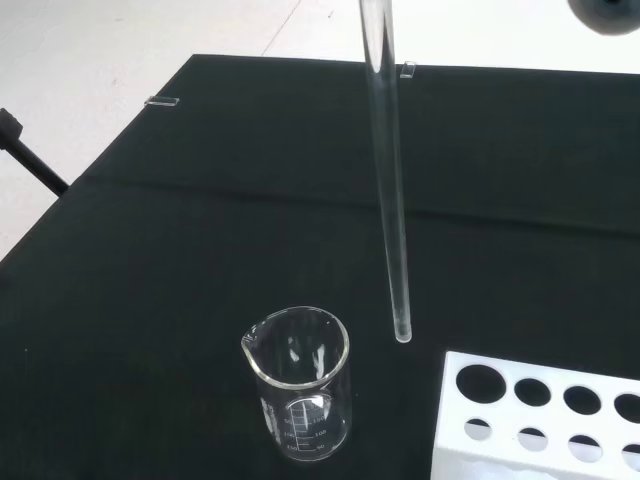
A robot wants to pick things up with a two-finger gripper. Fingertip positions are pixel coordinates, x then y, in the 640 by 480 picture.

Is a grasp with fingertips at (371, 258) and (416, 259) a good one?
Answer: No

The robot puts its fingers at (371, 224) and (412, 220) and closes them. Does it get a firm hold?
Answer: Yes

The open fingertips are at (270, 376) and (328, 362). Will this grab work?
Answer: No

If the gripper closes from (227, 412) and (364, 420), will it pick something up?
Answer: No

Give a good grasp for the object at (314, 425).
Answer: [[234, 382], [363, 357]]

